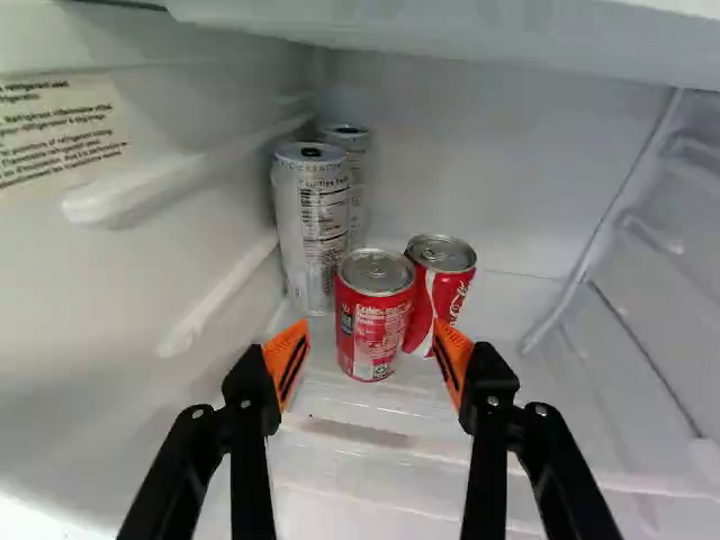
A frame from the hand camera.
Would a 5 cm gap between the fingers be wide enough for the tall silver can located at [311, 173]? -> Nope.
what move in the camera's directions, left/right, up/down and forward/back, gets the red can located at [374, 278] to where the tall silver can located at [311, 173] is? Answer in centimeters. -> 4.7 cm to the left, then 7.8 cm up, then 1.3 cm forward.
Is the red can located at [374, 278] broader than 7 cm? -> Nope.
